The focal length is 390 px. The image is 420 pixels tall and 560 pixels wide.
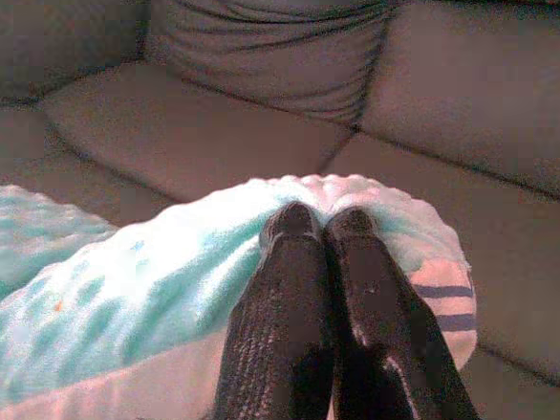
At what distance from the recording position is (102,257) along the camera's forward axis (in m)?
0.13

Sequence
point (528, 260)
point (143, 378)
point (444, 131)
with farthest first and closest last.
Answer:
point (444, 131) → point (528, 260) → point (143, 378)

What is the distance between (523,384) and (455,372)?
464 millimetres

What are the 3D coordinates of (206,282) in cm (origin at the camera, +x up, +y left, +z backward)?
(-1.9, 1.9, -10.5)

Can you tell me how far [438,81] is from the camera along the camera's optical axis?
0.64 m

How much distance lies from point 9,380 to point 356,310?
106 mm

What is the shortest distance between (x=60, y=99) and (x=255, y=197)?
2.760 feet

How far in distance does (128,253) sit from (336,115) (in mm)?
673

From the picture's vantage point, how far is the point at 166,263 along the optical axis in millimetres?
112

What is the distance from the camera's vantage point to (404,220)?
115 mm

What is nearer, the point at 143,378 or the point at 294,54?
the point at 143,378

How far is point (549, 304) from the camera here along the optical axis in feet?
1.55

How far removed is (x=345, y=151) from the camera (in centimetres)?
69.9

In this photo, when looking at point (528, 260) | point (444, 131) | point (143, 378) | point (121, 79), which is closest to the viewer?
point (143, 378)

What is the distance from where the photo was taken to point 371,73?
0.72 meters

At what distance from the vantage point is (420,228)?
117mm

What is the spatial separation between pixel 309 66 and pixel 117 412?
0.71m

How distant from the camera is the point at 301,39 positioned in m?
0.72

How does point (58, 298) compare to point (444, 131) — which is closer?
point (58, 298)

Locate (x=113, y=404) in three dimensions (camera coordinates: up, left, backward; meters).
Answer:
(-0.049, 0.042, -0.100)

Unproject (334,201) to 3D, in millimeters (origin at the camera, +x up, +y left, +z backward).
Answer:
(3, -16, -112)

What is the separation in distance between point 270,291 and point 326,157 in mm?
635

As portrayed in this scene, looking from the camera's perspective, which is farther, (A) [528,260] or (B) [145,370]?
(A) [528,260]
